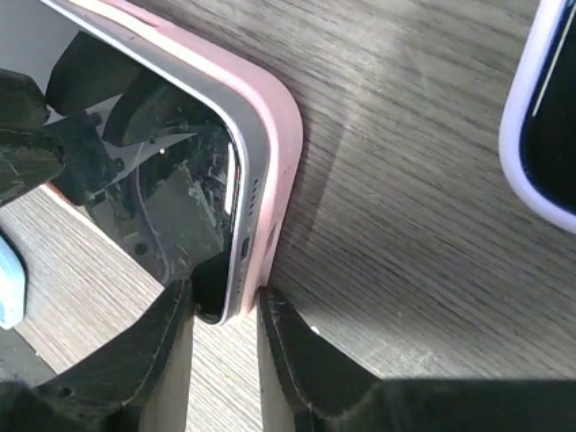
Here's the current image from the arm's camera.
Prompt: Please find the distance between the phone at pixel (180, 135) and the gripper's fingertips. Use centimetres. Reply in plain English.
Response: From the fingertips, the distance to the phone at pixel (180, 135) comes to 4.9 centimetres.

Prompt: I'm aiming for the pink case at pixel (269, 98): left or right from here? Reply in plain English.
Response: For alignment with the pink case at pixel (269, 98), the direction of travel is right.

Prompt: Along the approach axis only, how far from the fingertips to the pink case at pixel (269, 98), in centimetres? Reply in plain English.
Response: Only counting the approach direction, the pink case at pixel (269, 98) is forward of the fingertip plane by 1.0 centimetres.

